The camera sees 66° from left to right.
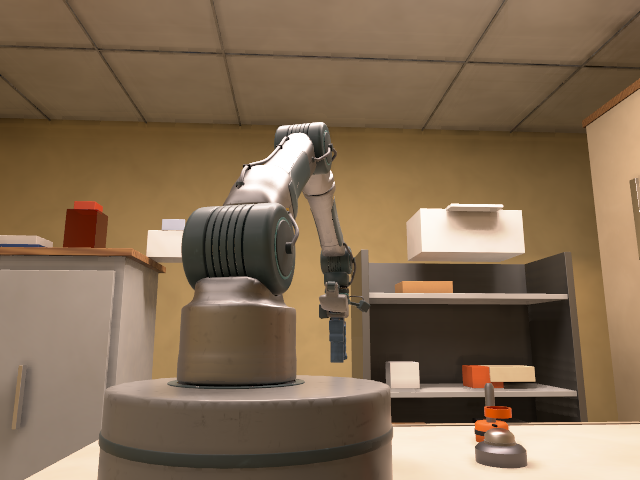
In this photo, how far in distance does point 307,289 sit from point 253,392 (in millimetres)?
3530

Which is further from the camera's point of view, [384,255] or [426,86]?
[384,255]

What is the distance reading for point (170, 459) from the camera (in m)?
0.445

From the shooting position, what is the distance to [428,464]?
1.146 meters

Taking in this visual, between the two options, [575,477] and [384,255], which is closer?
[575,477]

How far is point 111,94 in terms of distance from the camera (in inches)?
147.89

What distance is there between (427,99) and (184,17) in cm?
190.1

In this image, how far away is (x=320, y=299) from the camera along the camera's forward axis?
3.968 feet

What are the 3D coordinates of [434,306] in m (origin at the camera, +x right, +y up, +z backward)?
(0.638, -0.370, -2.749)

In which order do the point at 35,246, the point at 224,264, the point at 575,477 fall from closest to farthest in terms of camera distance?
the point at 224,264, the point at 575,477, the point at 35,246

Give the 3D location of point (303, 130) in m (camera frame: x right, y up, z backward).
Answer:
(-0.033, 0.216, -0.975)

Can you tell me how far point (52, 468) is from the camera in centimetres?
110.9

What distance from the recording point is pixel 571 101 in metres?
3.862

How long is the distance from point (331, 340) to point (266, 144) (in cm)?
324.3

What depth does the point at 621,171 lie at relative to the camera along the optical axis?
2852 millimetres

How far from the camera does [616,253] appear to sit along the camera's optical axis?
2.887 metres

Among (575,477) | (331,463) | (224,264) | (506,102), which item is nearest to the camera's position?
(331,463)

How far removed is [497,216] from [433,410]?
1.081m

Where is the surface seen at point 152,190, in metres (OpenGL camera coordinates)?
(-1.398, 0.413, -4.119)

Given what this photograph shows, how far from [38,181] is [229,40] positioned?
85.19 inches

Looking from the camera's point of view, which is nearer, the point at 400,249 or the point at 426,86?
the point at 426,86

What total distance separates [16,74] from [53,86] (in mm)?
240

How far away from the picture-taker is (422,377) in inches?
105.15
